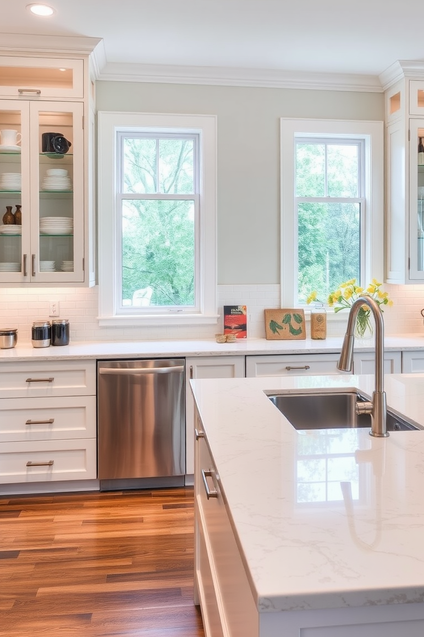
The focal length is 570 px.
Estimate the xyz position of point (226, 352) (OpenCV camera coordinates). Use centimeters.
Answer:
(9, 21, 362)

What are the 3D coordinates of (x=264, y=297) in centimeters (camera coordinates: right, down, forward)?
(39, -16, 424)

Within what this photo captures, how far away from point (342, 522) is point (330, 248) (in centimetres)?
352

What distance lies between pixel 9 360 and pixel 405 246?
2764mm

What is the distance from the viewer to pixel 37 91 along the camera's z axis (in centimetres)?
358

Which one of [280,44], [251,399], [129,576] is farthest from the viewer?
[280,44]

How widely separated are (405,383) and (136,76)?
292cm

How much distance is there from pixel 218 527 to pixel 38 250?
258 centimetres

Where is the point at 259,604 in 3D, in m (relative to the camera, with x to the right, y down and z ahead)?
(0.07, 0.41, 0.84)

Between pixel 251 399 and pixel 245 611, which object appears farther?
pixel 251 399

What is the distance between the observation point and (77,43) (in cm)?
354

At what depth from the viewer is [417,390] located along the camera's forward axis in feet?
7.19

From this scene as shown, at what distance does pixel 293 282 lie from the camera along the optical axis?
14.0 ft

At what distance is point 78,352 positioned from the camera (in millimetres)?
3618

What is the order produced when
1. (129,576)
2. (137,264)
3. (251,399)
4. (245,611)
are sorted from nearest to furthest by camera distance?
1. (245,611)
2. (251,399)
3. (129,576)
4. (137,264)

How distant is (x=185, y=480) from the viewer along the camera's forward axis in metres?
3.79

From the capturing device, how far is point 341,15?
313 cm

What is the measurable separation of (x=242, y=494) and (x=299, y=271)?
3282mm

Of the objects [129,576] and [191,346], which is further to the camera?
[191,346]

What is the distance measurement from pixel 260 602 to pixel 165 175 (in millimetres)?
3682

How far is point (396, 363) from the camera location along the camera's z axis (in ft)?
12.4

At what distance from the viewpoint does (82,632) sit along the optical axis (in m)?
2.28
